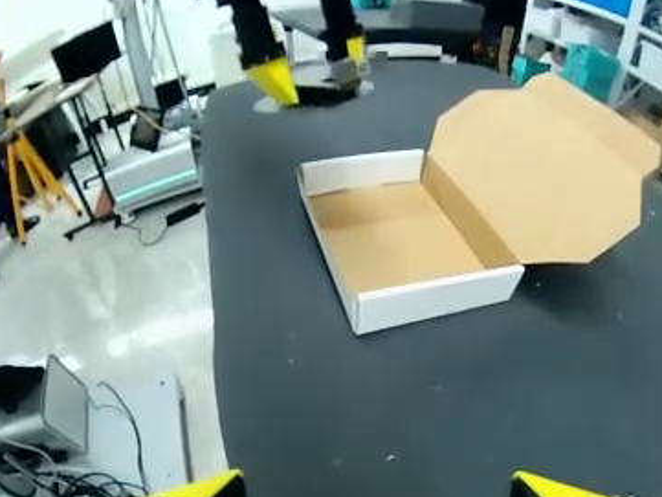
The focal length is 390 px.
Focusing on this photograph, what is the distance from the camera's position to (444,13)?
1.33m

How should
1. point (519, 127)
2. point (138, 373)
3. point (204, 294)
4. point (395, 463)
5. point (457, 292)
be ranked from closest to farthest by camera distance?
point (395, 463) < point (457, 292) < point (519, 127) < point (138, 373) < point (204, 294)

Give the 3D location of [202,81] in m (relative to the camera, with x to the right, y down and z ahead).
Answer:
(-1.091, -1.452, 2.928)

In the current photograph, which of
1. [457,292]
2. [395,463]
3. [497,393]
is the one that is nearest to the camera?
[395,463]

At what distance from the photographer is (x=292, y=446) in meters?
0.23

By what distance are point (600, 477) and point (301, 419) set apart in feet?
0.72

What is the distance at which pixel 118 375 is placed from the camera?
1129 mm

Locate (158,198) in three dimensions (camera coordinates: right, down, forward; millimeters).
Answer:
(-839, -274, 1748)

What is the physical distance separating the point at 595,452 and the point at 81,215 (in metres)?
2.40

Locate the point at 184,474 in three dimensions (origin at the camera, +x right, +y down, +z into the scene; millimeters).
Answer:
(-387, 537, 792)

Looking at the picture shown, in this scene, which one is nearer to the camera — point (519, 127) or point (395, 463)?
point (395, 463)

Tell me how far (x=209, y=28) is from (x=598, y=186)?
3.15 metres

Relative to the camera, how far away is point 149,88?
168.5 centimetres

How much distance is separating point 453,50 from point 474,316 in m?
1.56

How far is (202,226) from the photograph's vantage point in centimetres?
167.5

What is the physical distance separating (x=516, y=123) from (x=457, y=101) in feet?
1.15

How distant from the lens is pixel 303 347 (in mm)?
284

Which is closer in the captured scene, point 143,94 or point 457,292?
point 457,292

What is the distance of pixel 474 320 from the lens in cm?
29.3

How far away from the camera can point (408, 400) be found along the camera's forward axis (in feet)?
0.80

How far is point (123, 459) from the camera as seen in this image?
0.81 meters

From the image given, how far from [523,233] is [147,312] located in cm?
136.0
